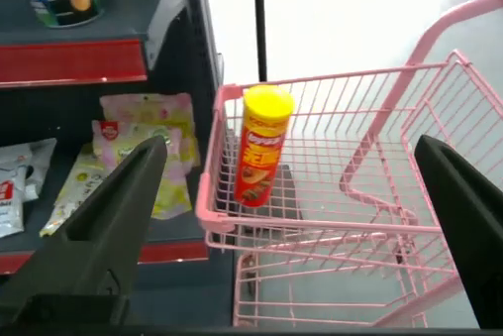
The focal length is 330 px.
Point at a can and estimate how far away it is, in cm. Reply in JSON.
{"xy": [268, 101], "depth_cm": 43.7}
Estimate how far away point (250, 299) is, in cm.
100.0
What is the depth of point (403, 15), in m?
2.582
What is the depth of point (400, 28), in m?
2.431
